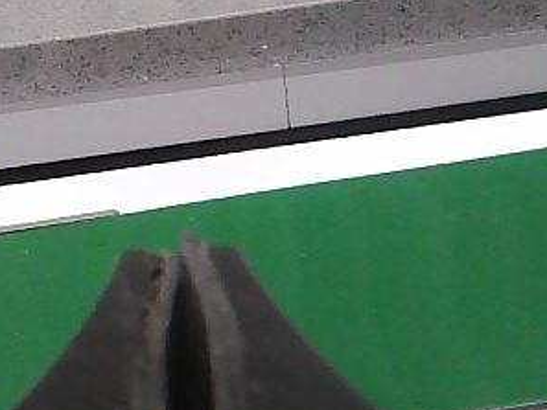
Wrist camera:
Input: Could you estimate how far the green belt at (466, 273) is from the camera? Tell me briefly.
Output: In camera coordinates, the green belt at (466, 273) has a depth of 0.349 metres.
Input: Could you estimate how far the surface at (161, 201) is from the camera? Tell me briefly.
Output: In camera coordinates, the surface at (161, 201) has a depth of 0.554 metres.
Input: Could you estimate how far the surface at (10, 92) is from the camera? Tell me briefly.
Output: In camera coordinates, the surface at (10, 92) has a depth of 0.561 metres.
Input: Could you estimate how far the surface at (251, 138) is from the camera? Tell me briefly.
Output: In camera coordinates, the surface at (251, 138) has a depth of 0.613 metres.
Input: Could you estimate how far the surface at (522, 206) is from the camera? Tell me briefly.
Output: In camera coordinates, the surface at (522, 206) has a depth of 0.386 metres.
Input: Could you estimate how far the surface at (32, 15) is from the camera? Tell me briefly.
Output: In camera coordinates, the surface at (32, 15) has a depth of 0.592 metres.
